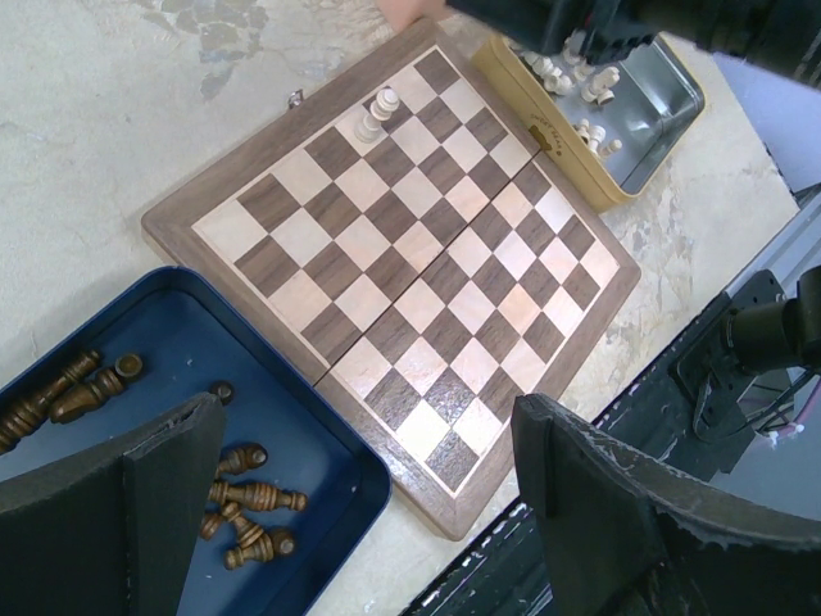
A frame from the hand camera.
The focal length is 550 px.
Along the line the hand is pointing, how far ahead of the fingertips does the dark blue tray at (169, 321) lie? Answer in a sentence. -> Projected onto the approach axis, the distance from the fingertips to the dark blue tray comes to 14.1 cm.
Would the hand remain short of the board at (408, 253) following a 9.3 cm forward move along its axis? Write 1 for yes and 0 for no. -> 1
You're trying to reach the dark blue tray. Move left or right? Answer in a sentence. -> For alignment with the dark blue tray, the direction of travel is left.
Is the board at (408, 253) right of the gripper or left of it? Answer in a sentence. -> Measured against the claw, the board at (408, 253) lies right.
